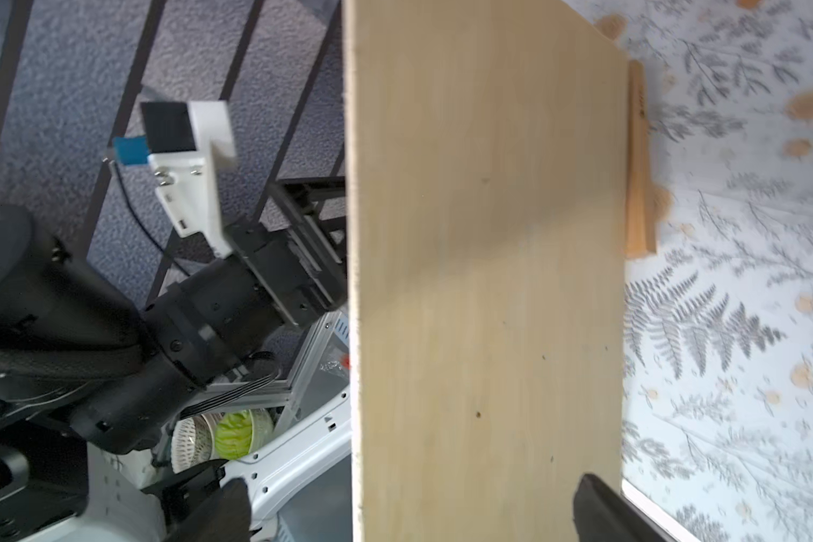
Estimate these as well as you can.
**Question:** Which way, and how far, should the hand shift sideways to be centered on the board near [488, 118], in m?
**Answer:** I'd say 0.048m right.

**Question:** camera image wise should i go up or down to be aiming at the board near [488, 118]
**Answer:** In the picture, up.

**Question:** Advance the TCP 0.41m along its approach direction: would it remain short of the board near [488, 118]?
**Answer:** No.

